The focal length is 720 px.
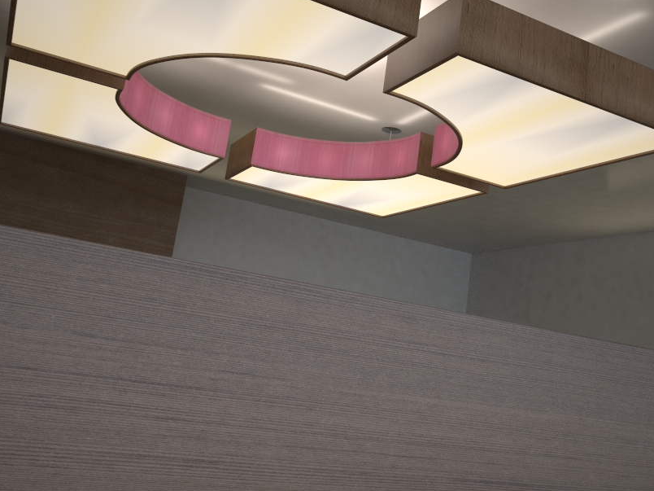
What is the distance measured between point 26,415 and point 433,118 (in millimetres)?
3857

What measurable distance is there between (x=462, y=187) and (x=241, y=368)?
9.49 feet

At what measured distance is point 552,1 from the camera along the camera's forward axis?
117 inches

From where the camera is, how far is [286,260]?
809cm

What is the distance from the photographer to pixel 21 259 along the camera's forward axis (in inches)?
40.7

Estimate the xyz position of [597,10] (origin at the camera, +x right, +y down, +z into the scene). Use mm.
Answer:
(1157, -1005, 2989)

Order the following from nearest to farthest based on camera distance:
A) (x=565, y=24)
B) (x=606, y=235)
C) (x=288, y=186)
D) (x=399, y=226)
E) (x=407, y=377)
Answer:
(x=407, y=377) → (x=565, y=24) → (x=288, y=186) → (x=606, y=235) → (x=399, y=226)

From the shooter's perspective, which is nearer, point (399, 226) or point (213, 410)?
point (213, 410)

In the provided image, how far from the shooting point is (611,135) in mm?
2788

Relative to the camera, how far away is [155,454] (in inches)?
42.9

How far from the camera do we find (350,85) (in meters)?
4.23

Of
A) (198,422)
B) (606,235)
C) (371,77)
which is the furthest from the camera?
(606,235)

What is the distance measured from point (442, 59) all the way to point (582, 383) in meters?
1.24

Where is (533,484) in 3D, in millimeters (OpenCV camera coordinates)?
(392, 452, 1384)

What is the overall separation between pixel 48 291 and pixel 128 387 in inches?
7.2

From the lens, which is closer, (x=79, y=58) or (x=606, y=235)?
(x=79, y=58)

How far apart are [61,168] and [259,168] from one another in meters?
3.35

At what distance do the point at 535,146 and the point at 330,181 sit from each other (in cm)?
142

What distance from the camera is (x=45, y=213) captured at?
6.58m

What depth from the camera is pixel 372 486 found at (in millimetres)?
1239

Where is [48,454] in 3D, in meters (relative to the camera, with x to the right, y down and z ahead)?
(-0.39, 0.29, 1.03)

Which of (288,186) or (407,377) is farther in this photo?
(288,186)

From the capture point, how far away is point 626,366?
152 cm
